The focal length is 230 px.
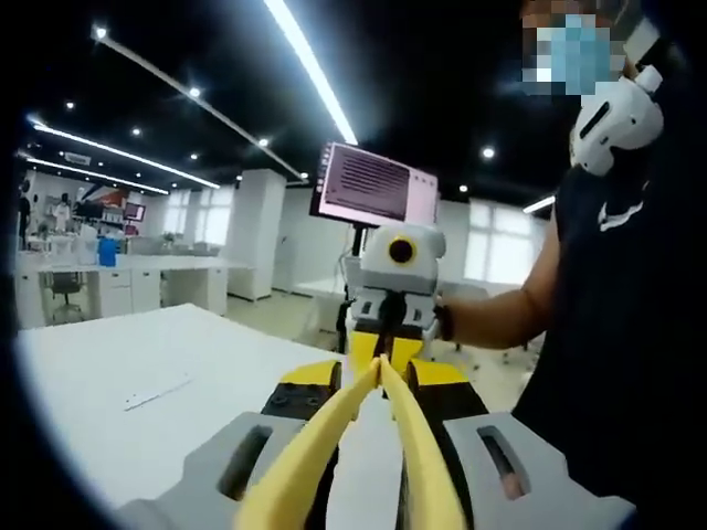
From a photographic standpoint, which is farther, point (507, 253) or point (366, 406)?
point (507, 253)

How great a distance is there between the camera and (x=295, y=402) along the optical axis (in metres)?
0.068

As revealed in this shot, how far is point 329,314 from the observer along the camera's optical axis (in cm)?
256.6

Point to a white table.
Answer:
(133, 387)

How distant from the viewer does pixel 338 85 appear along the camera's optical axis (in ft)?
6.764

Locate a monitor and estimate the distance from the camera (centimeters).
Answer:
(373, 184), 99.0 centimeters

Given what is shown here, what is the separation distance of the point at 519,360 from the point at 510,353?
27.7 cm

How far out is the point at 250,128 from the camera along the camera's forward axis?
283.7 cm

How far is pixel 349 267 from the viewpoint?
3.319ft

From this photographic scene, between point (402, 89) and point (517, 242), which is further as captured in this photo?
point (517, 242)

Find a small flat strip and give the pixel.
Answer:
[155,393]

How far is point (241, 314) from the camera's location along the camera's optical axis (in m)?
3.102

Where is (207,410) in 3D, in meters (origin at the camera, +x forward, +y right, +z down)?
(0.361, -0.387, 0.350)

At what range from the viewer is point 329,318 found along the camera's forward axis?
8.534 feet

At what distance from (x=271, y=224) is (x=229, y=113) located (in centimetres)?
241.2

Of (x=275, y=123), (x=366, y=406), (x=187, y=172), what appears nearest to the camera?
(x=366, y=406)

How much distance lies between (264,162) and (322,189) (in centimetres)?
405.9

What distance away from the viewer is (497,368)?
2.338 m

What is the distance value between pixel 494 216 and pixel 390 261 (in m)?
5.270

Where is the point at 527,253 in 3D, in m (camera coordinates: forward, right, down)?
(4.424, 3.512, -0.183)
